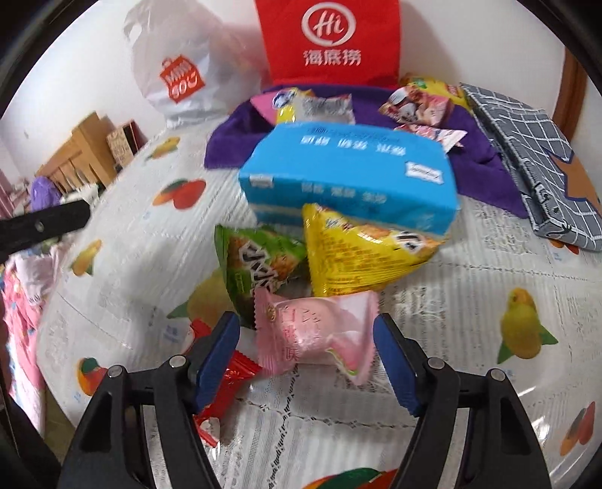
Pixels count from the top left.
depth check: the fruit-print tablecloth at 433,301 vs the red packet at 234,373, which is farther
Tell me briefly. That's the fruit-print tablecloth.
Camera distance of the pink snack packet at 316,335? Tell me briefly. About 11.4 centimeters from the camera.
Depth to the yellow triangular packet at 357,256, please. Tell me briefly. I'd estimate 12.6 centimeters.
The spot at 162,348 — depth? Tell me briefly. 14.3 centimeters from the camera.
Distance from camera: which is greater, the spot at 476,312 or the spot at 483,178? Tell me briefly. I think the spot at 483,178.
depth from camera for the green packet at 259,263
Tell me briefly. The camera is 12.7 centimeters from the green packet at 259,263.
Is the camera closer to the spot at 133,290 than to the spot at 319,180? no
